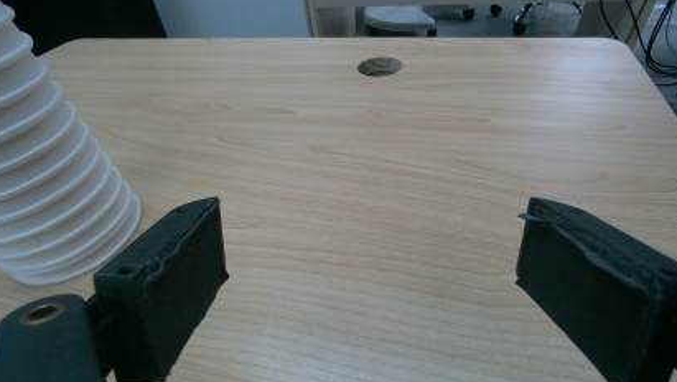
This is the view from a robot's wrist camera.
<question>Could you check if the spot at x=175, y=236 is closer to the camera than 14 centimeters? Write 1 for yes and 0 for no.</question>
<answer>1</answer>
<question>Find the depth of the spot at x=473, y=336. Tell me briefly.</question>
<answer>I'd estimate 17.2 centimeters.</answer>
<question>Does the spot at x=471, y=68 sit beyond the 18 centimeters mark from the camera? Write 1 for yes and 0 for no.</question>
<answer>1</answer>
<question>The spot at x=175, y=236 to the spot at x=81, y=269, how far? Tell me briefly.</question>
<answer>About 20.2 centimeters.</answer>
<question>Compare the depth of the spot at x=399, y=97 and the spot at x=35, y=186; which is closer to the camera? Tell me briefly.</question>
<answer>The spot at x=35, y=186 is closer to the camera.</answer>
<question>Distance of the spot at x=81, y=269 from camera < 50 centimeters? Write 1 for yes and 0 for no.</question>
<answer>1</answer>
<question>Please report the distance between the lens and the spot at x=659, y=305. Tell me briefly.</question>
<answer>Its depth is about 5.8 centimeters.</answer>
